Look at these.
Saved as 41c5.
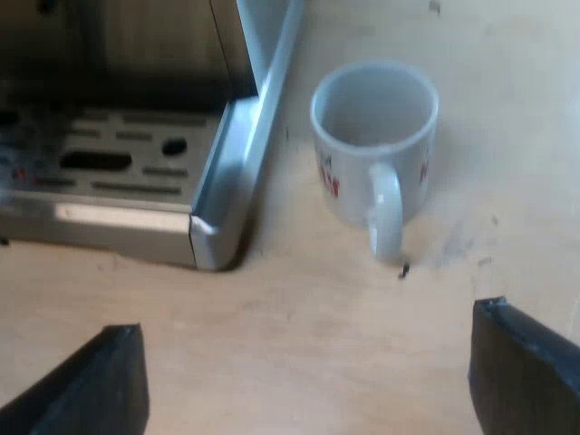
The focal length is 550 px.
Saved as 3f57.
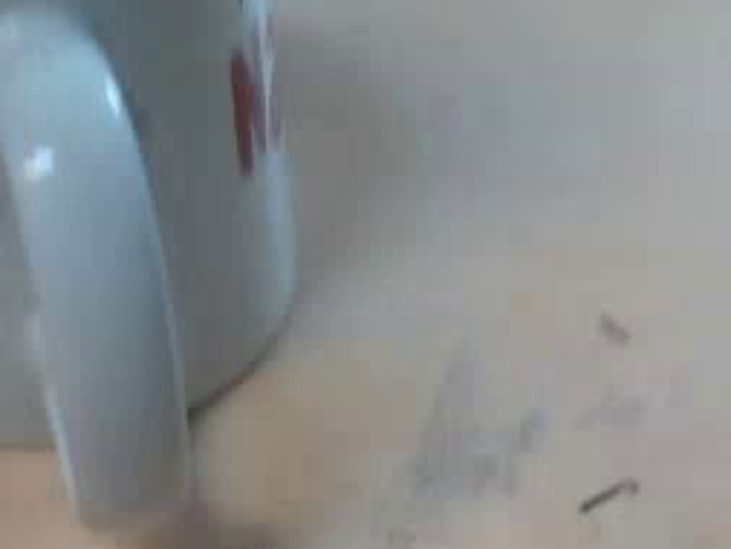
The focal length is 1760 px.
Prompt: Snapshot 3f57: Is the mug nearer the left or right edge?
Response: left

